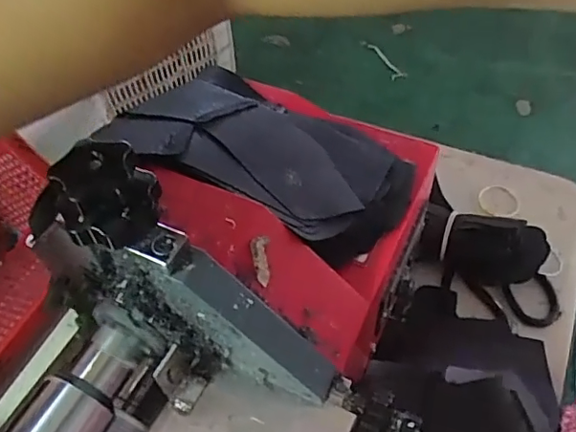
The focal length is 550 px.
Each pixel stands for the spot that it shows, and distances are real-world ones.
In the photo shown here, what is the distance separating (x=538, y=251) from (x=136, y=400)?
0.407 meters

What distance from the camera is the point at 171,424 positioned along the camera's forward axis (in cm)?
30.5

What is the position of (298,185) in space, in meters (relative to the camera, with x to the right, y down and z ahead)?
(0.007, -0.020, 0.356)

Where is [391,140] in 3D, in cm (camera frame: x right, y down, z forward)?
(8.3, -6.0, 43.5)

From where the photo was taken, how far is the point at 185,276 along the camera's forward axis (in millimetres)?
270

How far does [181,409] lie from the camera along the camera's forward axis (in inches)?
12.14

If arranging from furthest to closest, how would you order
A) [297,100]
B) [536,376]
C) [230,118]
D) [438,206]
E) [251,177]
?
[438,206] → [536,376] → [297,100] → [230,118] → [251,177]

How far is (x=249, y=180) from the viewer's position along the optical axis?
341 millimetres

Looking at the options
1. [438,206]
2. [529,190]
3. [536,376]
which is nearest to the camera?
[536,376]

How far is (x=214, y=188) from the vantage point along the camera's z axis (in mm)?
326

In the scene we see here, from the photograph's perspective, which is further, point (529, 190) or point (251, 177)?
point (529, 190)

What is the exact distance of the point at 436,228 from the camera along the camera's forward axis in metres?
0.565

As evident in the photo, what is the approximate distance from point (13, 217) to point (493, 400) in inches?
20.44

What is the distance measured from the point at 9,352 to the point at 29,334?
23 millimetres

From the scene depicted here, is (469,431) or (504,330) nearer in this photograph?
(469,431)

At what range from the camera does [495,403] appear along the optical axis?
40.6 cm

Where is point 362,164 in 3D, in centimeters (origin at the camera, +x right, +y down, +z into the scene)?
(5.5, -3.8, 40.6)

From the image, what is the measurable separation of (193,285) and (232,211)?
0.058 meters

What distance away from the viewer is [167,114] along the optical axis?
0.379m

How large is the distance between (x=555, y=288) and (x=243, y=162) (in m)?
0.391

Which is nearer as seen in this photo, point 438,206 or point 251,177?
point 251,177

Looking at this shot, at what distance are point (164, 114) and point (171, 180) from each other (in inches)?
2.92

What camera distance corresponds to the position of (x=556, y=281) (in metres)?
0.567
